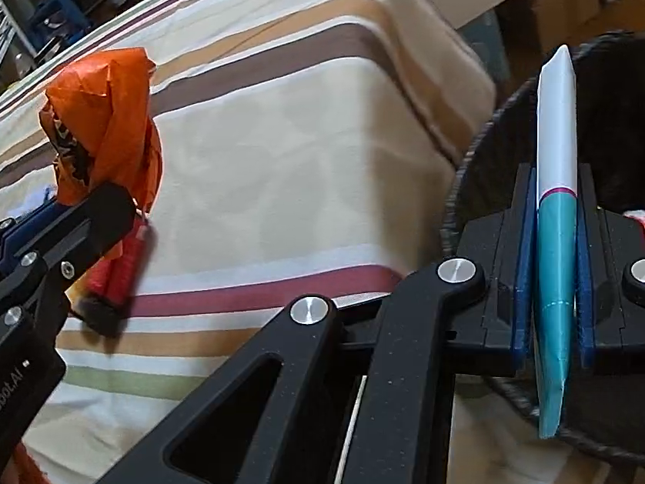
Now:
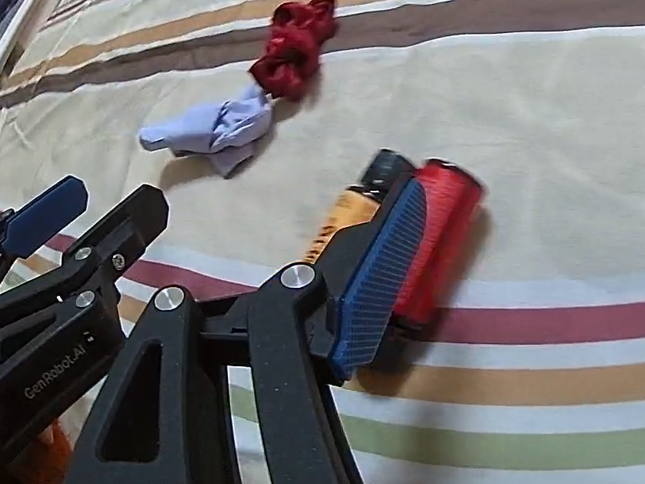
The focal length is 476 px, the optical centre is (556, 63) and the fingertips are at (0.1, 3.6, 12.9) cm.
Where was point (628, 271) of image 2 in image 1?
[212, 268]
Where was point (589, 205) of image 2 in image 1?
[201, 225]
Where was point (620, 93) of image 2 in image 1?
[236, 139]
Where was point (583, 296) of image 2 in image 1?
[187, 285]
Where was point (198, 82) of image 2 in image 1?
[44, 176]
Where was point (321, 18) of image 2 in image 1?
[100, 117]
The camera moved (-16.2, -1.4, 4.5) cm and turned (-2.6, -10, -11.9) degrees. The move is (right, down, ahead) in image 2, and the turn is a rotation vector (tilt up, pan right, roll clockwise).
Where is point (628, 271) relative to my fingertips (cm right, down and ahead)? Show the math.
Same point in image 1: (212, 268)
Lens distortion: too large to triangulate
Depth: about 14.2 cm
Right of the camera: about 2.3 cm
Down from the camera: about 6.7 cm
From the fingertips = (right, down, depth) - fingertips = (2.3, 6.7, 14.2) - (0.1, 3.6, 12.9) = (2.2, 3.1, 1.3) cm
If I closed now, would that point be between the fingertips? no
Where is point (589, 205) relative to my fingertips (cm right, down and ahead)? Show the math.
Same point in image 1: (201, 225)
Lens distortion: too large to triangulate
Depth: about 16.0 cm
Right of the camera: about 1.2 cm
Down from the camera: about 5.0 cm
From the fingertips = (right, down, depth) - fingertips = (1.2, 5.0, 16.0) - (0.1, 3.6, 12.9) = (1.1, 1.4, 3.1) cm
If I closed now, would that point be between the fingertips? no
